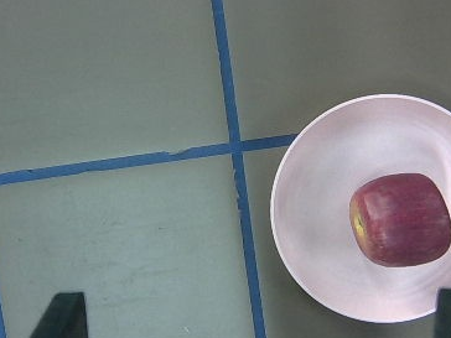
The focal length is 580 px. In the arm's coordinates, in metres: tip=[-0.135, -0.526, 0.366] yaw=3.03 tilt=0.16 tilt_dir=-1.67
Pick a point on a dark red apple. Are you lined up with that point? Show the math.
Dark red apple: pixel (403, 221)
Where the gripper would land: (241, 191)
Error right in the picture ≈ 0.122 m
Error up in the picture ≈ -0.018 m
Picture right, in the arm's axes = (cos(yaw), sin(yaw)) = (cos(3.03), sin(3.03)) = (-0.994, 0.111)
Picture up, in the arm's axes = (-sin(yaw), cos(yaw)) = (-0.111, -0.994)
Move = error right · picture right + error up · picture up = 0.122 · (-0.994, 0.111) + (-0.018) · (-0.111, -0.994) = (-0.119, 0.031) m
Target = tip + move = (-0.135, -0.526) + (-0.119, 0.031) = (-0.254, -0.495) m
Distance to move = √((-0.119)² + 0.031²) = 0.123 m
Lined up (within 0.02 m)? 0.123 ≥ 0.02, so no
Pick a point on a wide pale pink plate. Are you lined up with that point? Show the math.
Wide pale pink plate: pixel (326, 243)
Where the gripper would land: (241, 191)
Error right in the picture ≈ 0.075 m
Error up in the picture ≈ -0.047 m
Picture right, in the arm's axes = (cos(yaw), sin(yaw)) = (cos(3.03), sin(3.03)) = (-0.994, 0.111)
Picture up, in the arm's axes = (-sin(yaw), cos(yaw)) = (-0.111, -0.994)
Move = error right · picture right + error up · picture up = 0.075 · (-0.994, 0.111) + (-0.047) · (-0.111, -0.994) = (-0.069, 0.055) m
Target = tip + move = (-0.135, -0.526) + (-0.069, 0.055) = (-0.204, -0.471) m
Distance to move = √((-0.069)² + 0.055²) = 0.088 m
Lined up (within 0.02 m)? 0.088 ≥ 0.02, so no
